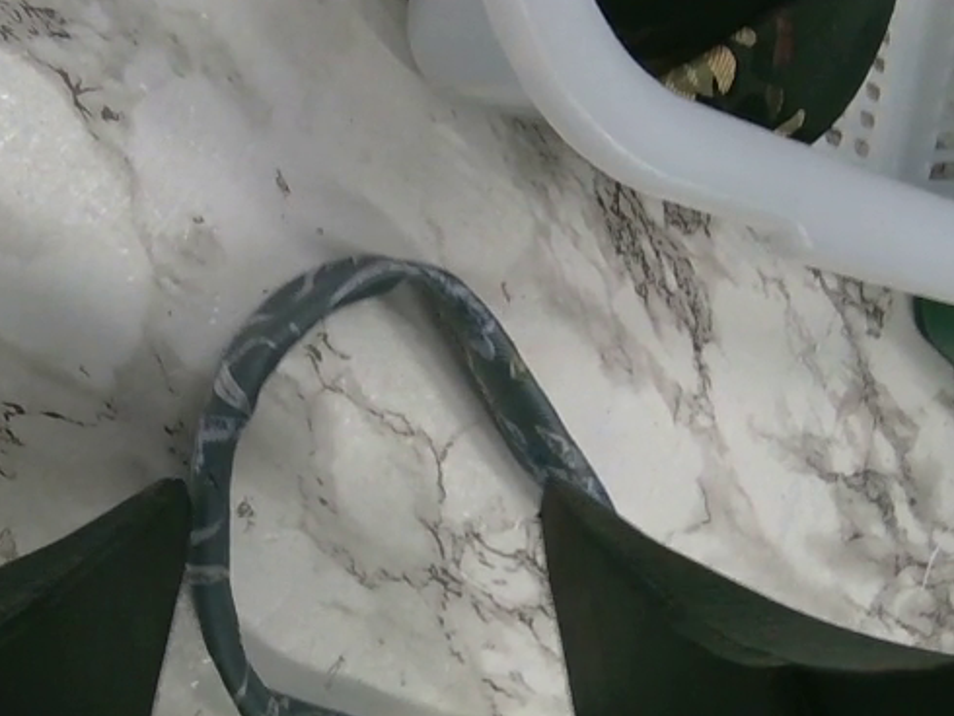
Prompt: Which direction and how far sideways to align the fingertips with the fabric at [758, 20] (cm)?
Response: Right by 7.6cm.

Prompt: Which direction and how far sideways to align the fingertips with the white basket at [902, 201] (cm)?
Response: Right by 8.8cm.

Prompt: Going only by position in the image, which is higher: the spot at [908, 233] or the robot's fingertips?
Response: The spot at [908, 233].

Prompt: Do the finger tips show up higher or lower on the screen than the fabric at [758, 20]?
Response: Lower.

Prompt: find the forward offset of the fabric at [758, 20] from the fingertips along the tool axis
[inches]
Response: Around 2.7in.

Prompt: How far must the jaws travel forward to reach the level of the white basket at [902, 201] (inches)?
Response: Around 0.9in.

